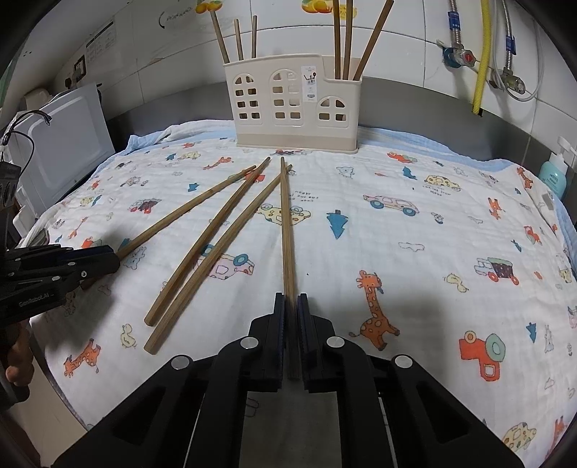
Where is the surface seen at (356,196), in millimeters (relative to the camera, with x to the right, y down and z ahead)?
(66, -47, 206)

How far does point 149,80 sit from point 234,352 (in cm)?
63.8

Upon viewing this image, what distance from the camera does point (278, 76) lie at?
0.230 meters

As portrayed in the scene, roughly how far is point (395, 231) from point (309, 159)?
0.508 ft

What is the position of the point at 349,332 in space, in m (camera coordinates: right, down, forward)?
(0.035, 0.049, 0.115)

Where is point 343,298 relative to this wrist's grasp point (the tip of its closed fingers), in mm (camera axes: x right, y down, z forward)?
(33, -4, 1)

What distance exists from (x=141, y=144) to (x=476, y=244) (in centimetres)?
67.2

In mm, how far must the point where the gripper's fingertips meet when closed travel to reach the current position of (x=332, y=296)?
27

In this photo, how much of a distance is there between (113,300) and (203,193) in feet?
0.468

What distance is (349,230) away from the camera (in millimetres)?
173

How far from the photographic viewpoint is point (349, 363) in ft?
0.208

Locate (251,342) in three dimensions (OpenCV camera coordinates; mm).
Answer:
(-14, 36, 76)

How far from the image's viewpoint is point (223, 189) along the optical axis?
234 millimetres

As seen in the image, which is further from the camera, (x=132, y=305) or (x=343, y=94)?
(x=343, y=94)

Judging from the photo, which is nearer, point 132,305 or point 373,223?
point 132,305

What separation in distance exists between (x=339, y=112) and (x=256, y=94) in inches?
4.69

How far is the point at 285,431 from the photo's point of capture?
7.8 cm

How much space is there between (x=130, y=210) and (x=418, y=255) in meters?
0.312

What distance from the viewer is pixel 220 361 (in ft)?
0.212

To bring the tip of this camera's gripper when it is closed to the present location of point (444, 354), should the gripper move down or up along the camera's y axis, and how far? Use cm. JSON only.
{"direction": "down", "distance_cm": 2.8}

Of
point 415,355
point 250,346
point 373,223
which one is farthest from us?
point 373,223

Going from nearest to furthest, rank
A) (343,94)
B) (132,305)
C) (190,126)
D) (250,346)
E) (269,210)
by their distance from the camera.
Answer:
(250,346) → (132,305) → (269,210) → (343,94) → (190,126)

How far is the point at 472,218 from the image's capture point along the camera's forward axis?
17.7cm

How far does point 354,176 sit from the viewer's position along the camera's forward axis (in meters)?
0.234

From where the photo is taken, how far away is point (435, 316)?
0.113 m

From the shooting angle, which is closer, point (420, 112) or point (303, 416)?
point (303, 416)

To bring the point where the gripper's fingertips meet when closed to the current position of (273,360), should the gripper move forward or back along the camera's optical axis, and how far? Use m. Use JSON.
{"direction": "back", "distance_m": 0.059}
